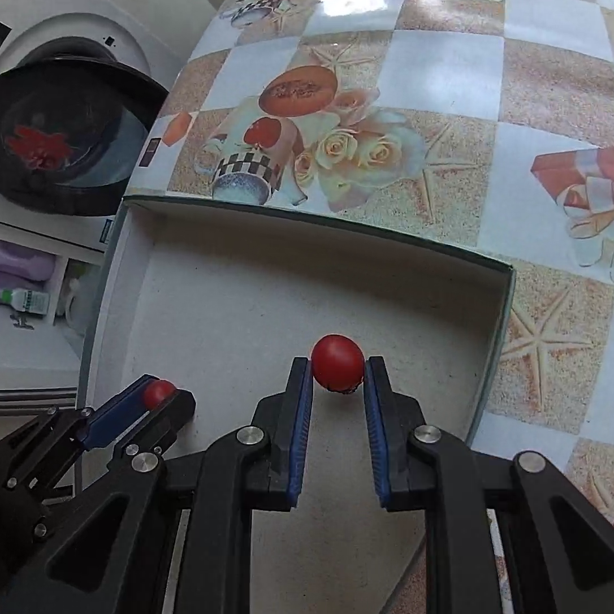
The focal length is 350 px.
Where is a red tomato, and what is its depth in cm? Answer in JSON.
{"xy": [336, 358], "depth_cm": 11.7}
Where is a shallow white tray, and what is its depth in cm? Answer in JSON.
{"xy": [213, 294], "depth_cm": 17.6}
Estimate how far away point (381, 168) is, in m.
0.16
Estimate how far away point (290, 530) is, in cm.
13.8
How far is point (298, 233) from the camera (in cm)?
14.6
